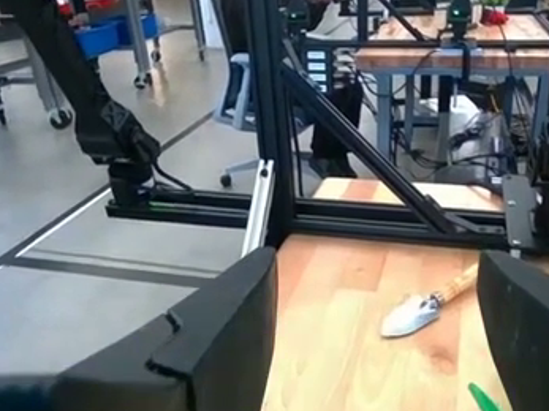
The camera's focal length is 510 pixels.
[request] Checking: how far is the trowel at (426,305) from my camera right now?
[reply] approx. 53.4 centimetres
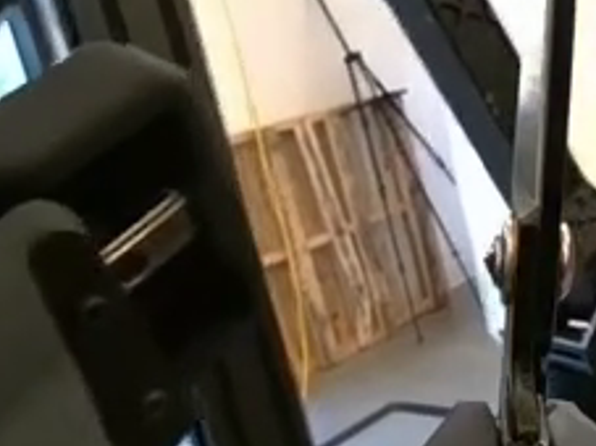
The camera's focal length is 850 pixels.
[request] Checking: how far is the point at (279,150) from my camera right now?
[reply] approx. 349.6 centimetres
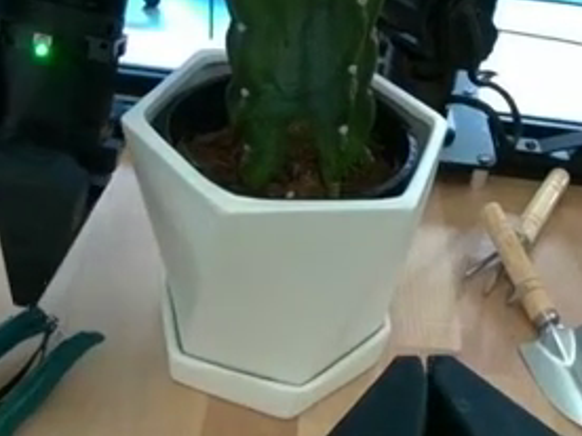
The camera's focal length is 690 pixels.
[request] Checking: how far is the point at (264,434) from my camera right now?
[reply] approx. 33.8 centimetres
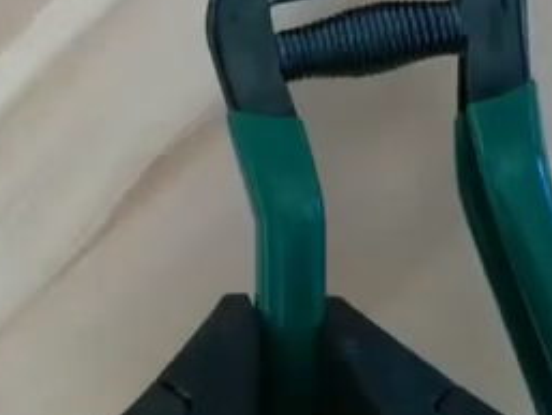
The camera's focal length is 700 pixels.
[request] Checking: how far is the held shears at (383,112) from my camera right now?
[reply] approx. 13.7 centimetres
